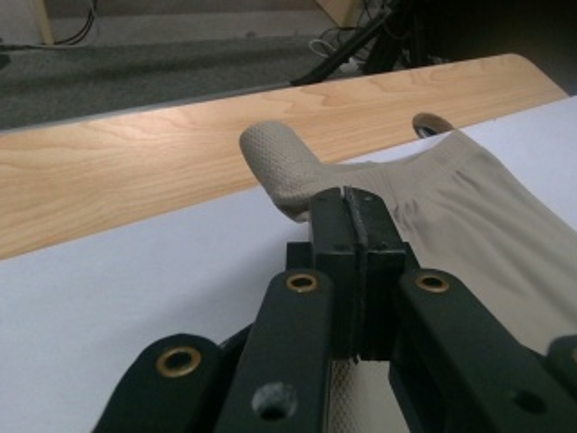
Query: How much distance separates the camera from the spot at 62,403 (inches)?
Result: I'd estimate 6.4in.
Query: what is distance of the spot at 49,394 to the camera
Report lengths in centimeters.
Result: Estimated at 16.4cm.
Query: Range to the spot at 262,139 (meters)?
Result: Looks like 0.175m.
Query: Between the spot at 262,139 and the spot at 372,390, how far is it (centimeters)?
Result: I get 13.2cm.
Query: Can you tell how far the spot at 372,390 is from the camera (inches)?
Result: Roughly 7.5in from the viewpoint.
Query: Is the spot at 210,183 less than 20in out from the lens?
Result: yes
